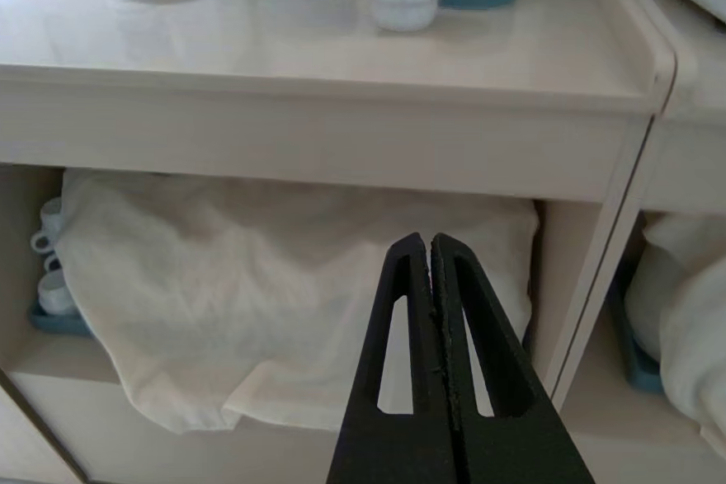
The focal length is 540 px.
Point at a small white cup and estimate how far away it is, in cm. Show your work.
Pixel: (54, 294)
Edges: (45, 274), (62, 315)
Apparent size = √((62 - 45)² + (315 - 274)²) = 44 px
Physical size ≈ 7.1 cm
Depth = focal length × physical size / apparent size = 540 × 7.1 / 44 = 87.1 cm
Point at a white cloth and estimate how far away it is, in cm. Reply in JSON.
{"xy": [222, 268], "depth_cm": 75.3}
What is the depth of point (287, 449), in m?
0.87
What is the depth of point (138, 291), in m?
0.78
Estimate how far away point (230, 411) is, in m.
0.79
